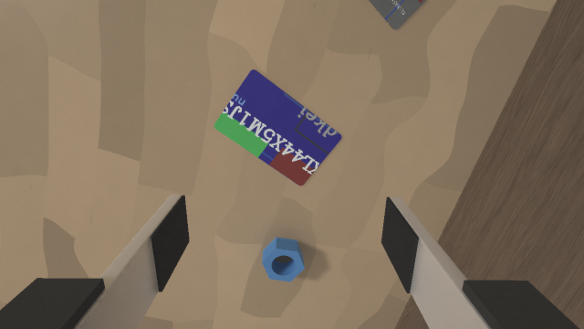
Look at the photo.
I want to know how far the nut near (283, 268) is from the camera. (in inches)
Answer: Looks like 11.0in.
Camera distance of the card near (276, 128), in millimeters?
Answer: 242mm from the camera.
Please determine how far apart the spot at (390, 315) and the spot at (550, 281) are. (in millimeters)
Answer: Around 1403mm, point to point.
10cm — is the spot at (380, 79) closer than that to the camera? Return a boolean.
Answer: false
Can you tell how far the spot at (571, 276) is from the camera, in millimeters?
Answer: Somewhere near 1280mm.
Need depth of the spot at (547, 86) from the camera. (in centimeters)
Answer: About 100.3cm.
